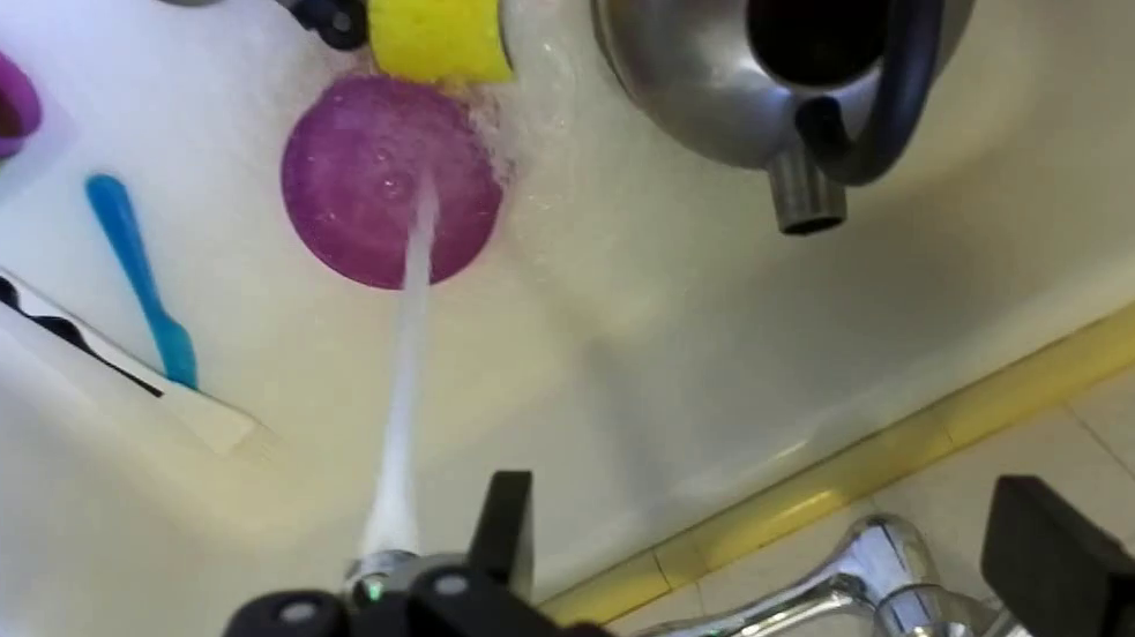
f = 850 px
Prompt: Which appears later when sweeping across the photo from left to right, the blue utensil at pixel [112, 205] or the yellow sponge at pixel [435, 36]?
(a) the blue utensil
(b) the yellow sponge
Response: b

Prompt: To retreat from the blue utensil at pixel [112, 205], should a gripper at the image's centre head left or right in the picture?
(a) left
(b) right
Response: b

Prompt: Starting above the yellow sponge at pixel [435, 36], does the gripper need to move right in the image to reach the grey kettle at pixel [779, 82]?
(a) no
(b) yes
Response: b

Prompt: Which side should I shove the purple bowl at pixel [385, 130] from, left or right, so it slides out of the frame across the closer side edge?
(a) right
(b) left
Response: a

